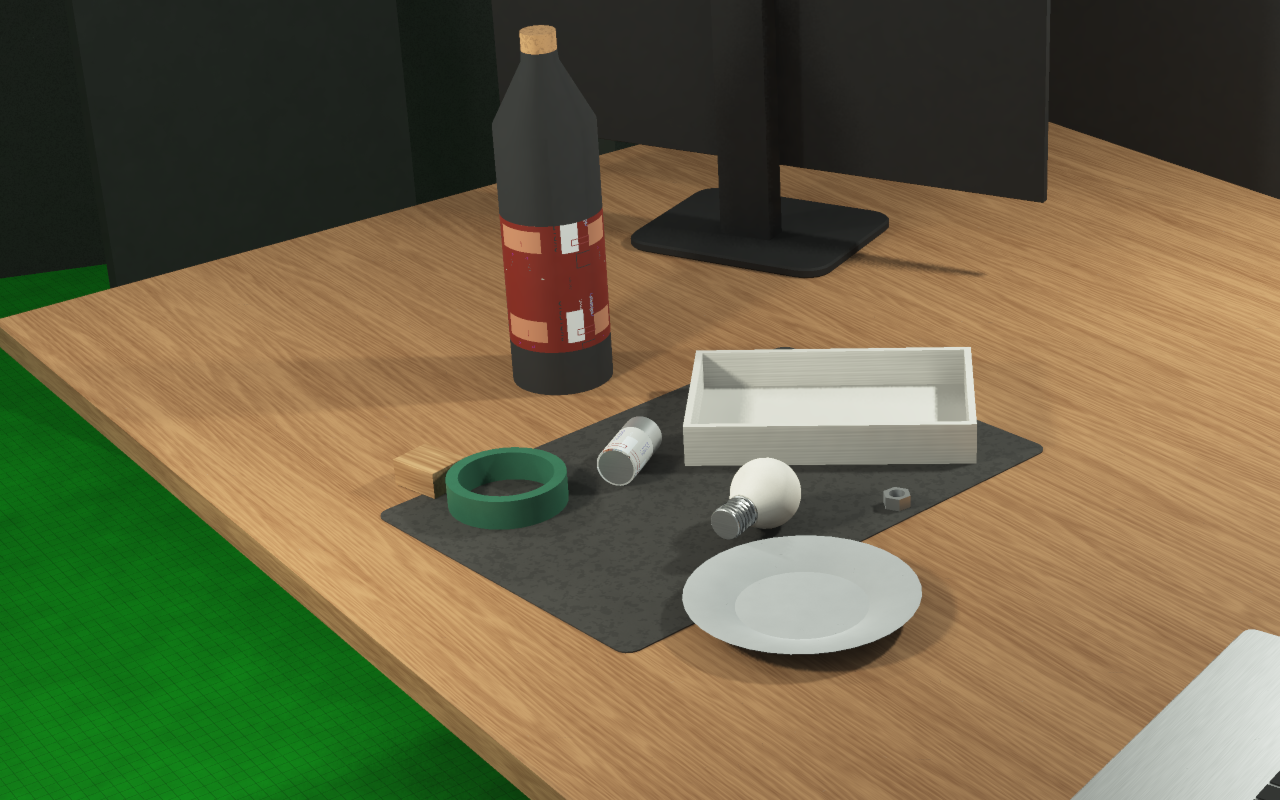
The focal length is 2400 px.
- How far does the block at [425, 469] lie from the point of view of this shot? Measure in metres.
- 1.90 m
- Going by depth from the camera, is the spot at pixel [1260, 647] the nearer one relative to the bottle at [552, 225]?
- yes
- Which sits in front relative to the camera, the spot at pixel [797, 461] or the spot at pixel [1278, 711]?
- the spot at pixel [1278, 711]
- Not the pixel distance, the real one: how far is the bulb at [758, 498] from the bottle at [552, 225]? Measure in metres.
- 0.35 m
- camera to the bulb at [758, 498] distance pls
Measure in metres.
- 1.79 m
